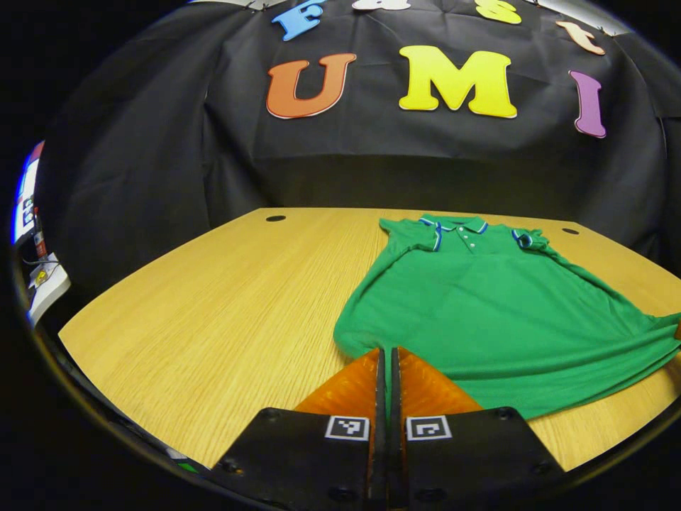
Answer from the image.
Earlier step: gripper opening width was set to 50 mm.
### Distance of the spot at (377, 311) from the lens (inches)?
About 8.3 inches.

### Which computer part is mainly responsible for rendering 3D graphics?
The graphics card (GPU)

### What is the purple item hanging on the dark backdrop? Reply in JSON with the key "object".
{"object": "letter I"}

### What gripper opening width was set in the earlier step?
50 mm

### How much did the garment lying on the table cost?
Can't tell from the photo.

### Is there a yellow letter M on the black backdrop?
Yes, there is a yellow letter M on the backdrop.

